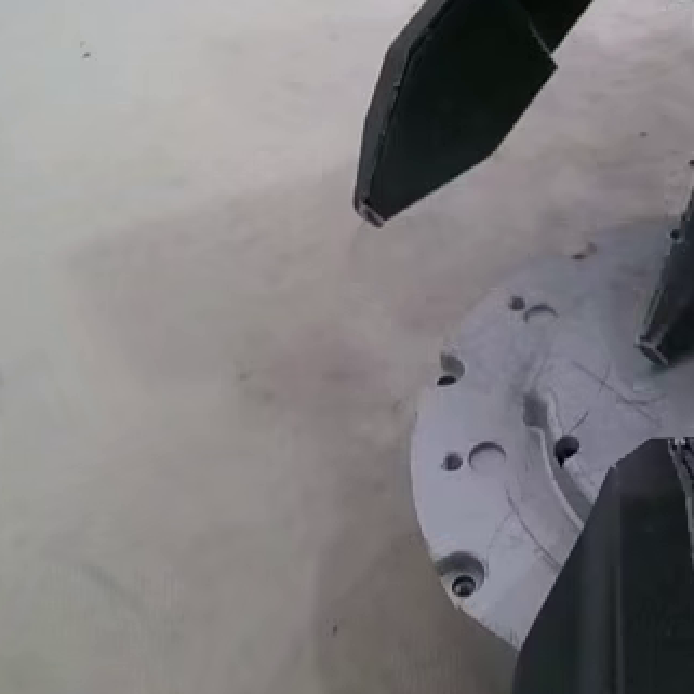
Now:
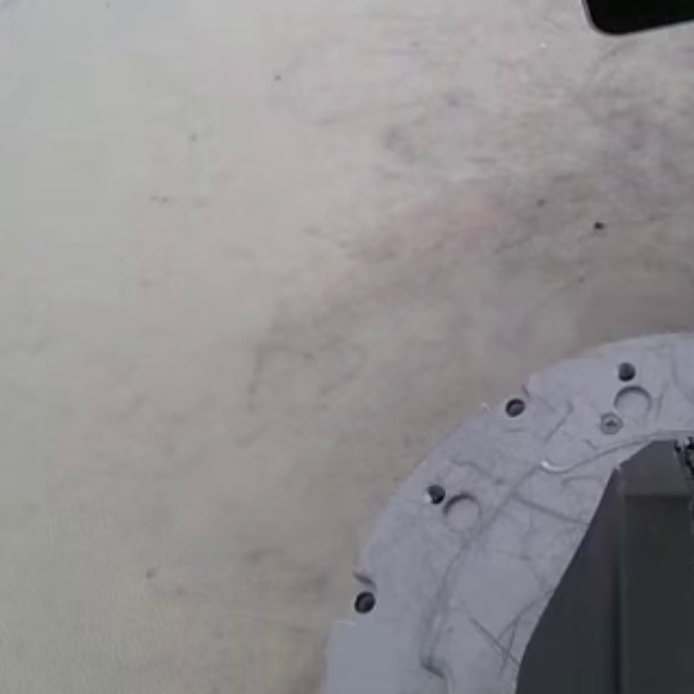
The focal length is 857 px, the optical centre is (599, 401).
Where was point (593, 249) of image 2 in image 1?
out of view
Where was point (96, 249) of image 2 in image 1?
[232, 110]
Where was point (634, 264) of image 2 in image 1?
out of view
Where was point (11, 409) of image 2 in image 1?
[138, 225]
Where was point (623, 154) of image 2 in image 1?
out of view
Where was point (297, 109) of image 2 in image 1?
hidden
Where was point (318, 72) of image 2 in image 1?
out of view
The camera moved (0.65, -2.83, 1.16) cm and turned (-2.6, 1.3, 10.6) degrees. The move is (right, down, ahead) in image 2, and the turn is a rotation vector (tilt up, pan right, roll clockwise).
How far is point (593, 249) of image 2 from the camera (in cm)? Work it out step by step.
In image 1: out of view, so can't triangulate
Depth by eye ≈ 18.2 cm
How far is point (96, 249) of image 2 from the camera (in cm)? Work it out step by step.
In image 1: (232, 110)
Lens distortion: too large to triangulate
Depth by eye ≈ 19.1 cm
